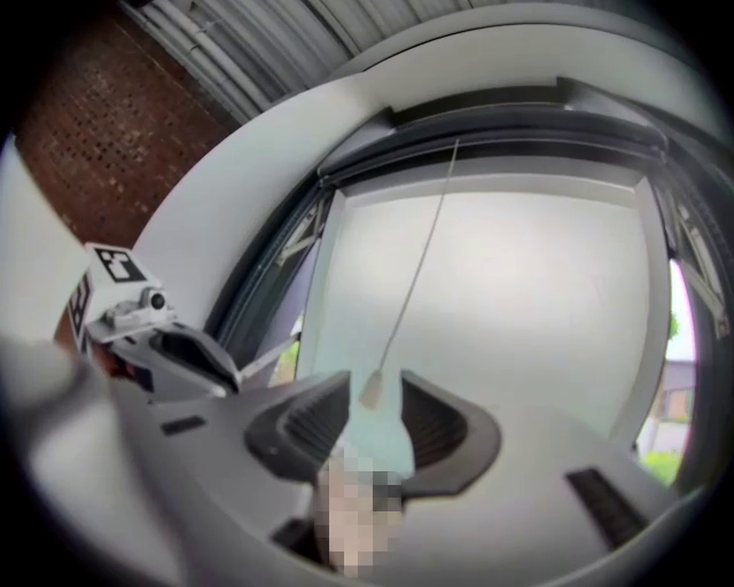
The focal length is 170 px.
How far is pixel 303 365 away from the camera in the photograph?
1.673ft

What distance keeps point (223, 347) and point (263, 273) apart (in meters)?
0.204

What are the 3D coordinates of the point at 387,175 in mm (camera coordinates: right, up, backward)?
(44, 285, -389)

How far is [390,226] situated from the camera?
422 millimetres

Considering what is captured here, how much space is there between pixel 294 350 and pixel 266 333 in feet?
0.342

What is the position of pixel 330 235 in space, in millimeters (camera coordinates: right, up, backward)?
(-123, 169, -526)

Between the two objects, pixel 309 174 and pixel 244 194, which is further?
pixel 309 174

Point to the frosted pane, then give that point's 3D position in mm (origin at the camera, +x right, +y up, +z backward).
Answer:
[505,298], at (235, -17, -255)

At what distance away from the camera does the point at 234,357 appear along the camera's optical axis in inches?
14.32

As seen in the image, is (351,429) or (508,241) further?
(351,429)

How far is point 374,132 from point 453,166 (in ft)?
2.100

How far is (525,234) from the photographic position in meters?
0.241

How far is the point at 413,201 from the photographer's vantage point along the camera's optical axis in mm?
390

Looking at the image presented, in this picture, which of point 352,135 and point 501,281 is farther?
point 352,135

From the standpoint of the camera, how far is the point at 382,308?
0.402m

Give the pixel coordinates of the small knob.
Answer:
(371,393)

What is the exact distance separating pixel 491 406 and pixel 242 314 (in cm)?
55.1

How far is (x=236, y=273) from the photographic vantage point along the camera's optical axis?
374 millimetres

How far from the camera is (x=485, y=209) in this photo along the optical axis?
0.946ft
